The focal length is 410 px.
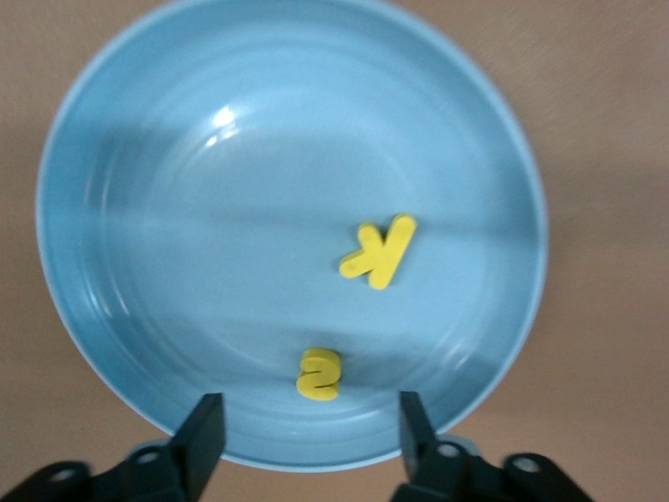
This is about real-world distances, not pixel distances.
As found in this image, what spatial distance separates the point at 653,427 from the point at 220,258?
0.736ft

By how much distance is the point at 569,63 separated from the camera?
0.497ft

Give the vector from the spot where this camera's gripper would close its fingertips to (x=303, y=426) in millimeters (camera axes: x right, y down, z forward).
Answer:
(-6, 21, 34)

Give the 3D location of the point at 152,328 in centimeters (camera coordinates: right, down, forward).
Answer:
(-8.6, 3.4, 18.8)

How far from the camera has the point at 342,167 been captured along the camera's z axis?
16.4cm

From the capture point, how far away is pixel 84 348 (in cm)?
17.3

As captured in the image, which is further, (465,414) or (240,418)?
(240,418)

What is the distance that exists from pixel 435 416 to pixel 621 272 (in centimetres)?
10.3

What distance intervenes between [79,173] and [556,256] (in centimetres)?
19.9

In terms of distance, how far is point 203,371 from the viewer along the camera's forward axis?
0.195 meters

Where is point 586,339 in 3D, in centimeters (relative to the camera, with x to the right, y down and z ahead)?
(11.5, 3.9, 18.6)

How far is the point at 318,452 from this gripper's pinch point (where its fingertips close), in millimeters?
44

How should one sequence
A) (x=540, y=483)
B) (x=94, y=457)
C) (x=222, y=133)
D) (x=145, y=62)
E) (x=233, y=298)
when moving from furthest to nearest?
(x=94, y=457) → (x=233, y=298) → (x=222, y=133) → (x=145, y=62) → (x=540, y=483)

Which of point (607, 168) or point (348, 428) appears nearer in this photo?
point (607, 168)

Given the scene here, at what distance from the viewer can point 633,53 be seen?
14.9cm

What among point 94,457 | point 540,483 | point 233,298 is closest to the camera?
point 540,483

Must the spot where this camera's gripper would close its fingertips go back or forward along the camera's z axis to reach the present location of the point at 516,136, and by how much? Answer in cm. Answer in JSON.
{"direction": "back", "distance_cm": 2.7}

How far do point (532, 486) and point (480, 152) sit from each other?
109mm

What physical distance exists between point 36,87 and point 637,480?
33.8 centimetres

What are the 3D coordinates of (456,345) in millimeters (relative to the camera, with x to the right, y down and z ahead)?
(53, 40, 180)

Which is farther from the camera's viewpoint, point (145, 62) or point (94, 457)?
point (94, 457)

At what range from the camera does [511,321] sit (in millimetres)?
164

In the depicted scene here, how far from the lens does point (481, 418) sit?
0.203 meters

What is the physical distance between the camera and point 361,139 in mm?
160

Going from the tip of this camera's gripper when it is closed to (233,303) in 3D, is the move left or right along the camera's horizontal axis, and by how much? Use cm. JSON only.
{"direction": "left", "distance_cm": 3.8}

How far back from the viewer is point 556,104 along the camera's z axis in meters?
0.156

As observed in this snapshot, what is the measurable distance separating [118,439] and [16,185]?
5.56 inches
